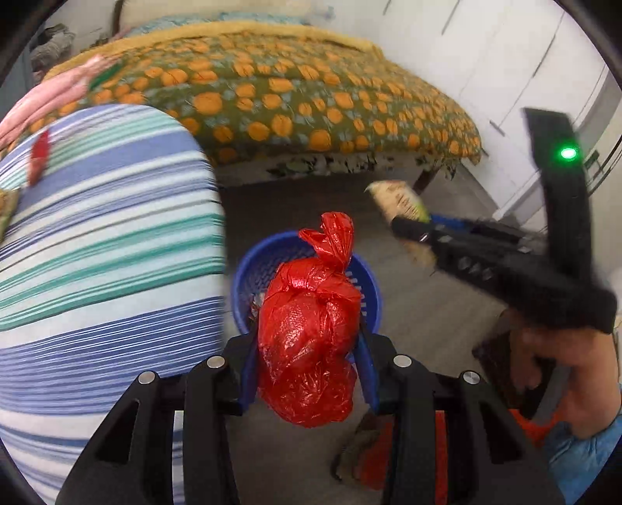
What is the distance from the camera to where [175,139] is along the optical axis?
0.199 meters

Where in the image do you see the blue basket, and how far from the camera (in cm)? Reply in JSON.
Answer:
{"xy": [268, 264], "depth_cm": 44.6}

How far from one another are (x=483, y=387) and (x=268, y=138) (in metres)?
0.459

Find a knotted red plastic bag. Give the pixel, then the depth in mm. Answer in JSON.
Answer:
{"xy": [311, 303], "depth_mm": 96}

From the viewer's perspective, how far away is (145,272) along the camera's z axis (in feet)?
0.407

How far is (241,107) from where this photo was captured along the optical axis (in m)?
0.358

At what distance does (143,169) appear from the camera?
0.550 feet

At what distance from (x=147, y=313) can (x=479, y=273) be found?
17.5 centimetres

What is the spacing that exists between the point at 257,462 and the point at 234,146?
702 mm

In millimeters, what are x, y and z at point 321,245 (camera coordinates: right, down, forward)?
(6, -7, 122)

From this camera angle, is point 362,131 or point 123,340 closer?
point 123,340

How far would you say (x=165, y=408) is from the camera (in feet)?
0.193

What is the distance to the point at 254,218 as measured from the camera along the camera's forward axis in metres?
0.740

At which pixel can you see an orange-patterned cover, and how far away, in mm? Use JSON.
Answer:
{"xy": [311, 97], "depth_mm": 416}

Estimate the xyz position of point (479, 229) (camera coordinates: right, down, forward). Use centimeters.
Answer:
(13.2, -2.4, 15.1)

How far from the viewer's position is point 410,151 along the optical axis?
0.593 m

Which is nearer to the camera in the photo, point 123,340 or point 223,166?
point 123,340

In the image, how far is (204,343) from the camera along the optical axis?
0.115m

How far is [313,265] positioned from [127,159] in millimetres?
217

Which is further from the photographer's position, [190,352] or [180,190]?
[180,190]

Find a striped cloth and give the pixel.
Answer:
(97, 241)
